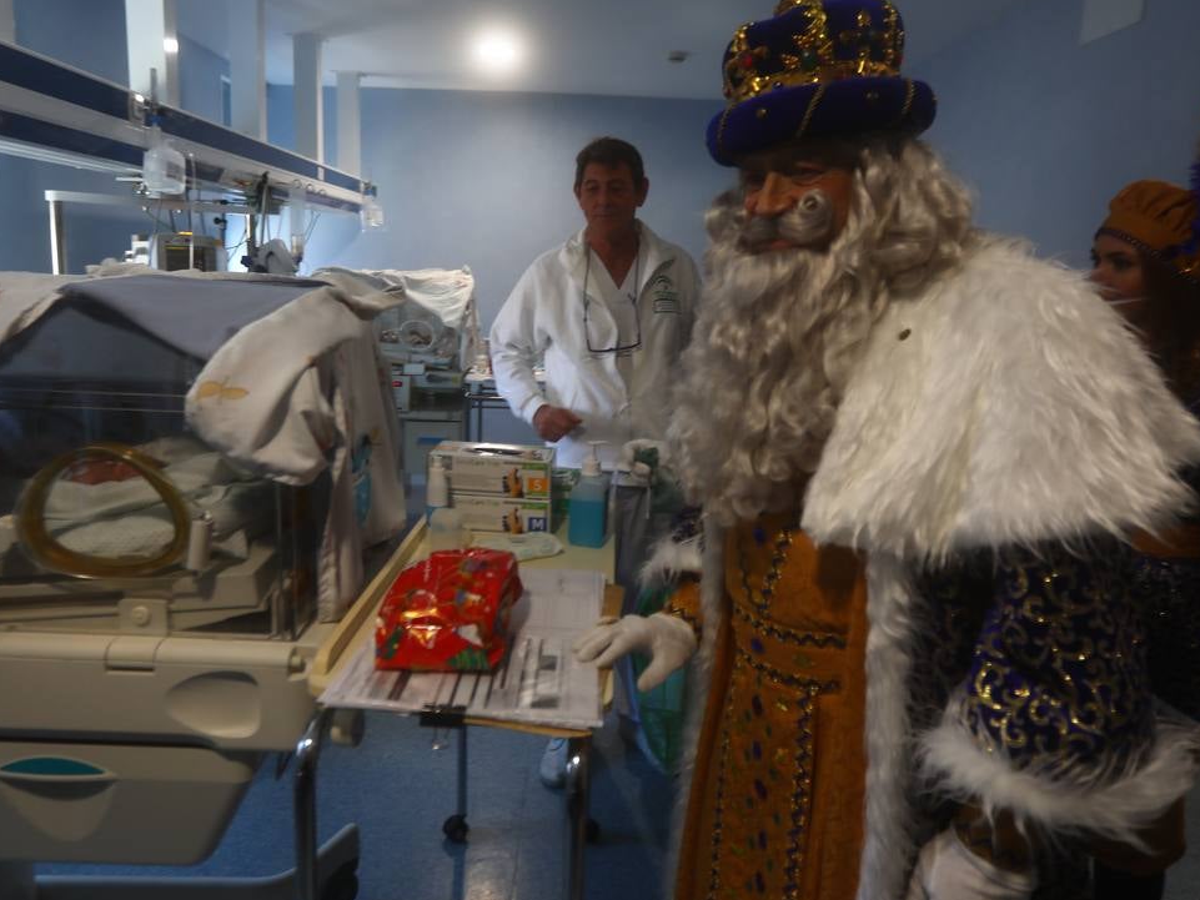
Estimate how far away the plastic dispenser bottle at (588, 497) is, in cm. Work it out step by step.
Opposite edges: (592, 446), (588, 548)
Actual size ≈ 21.3 cm
Size in the image = √((592 - 588)² + (548 - 446)²) = 102 px
Focal length ≈ 750 px
Distance from the camera = focal length · actual size / size in the image = 750 · 21.3 / 102 = 156.6 cm
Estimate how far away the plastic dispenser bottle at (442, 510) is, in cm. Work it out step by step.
Opposite edges: (434, 450), (434, 550)
Actual size ≈ 20.9 cm
Size in the image = 550 - 450 = 100 px
Distance from the camera = focal length · actual size / size in the image = 750 · 20.9 / 100 = 156.7 cm
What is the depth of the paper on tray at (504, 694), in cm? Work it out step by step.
Opposite edges: (320, 694), (603, 720)
Actual size ≈ 38.1 cm
Size in the image = √((603 - 320)² + (720 - 694)²) = 284 px
Distance from the camera = focal length · actual size / size in the image = 750 · 38.1 / 284 = 100.6 cm
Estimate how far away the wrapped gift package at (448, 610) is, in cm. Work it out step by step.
Opposite edges: (378, 611), (515, 610)
Actual size ≈ 19.2 cm
Size in the image = √((515 - 378)² + (611 - 610)²) = 137 px
Distance from the camera = focal length · actual size / size in the image = 750 · 19.2 / 137 = 105.1 cm
